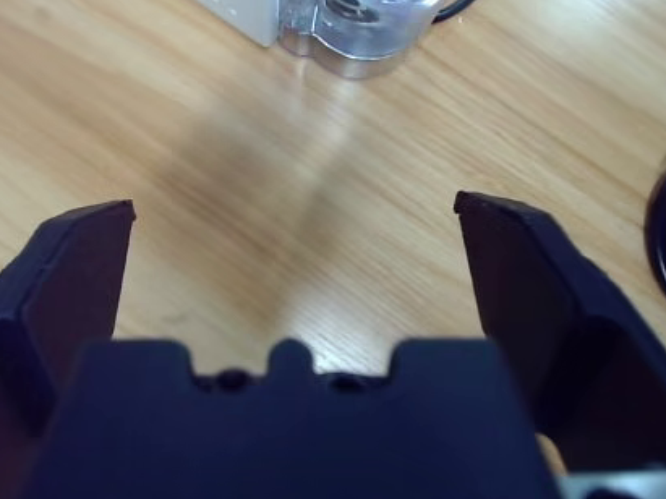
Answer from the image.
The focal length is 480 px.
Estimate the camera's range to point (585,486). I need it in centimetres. Roughly 5.0 centimetres
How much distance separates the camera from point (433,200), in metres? Roughly 0.274 metres
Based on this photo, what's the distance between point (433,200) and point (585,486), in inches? Roughly 9.1 inches
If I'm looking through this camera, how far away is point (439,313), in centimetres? Roughly 27.2 centimetres
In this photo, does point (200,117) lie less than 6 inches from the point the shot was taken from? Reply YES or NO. NO
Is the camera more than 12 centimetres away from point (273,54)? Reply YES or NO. YES
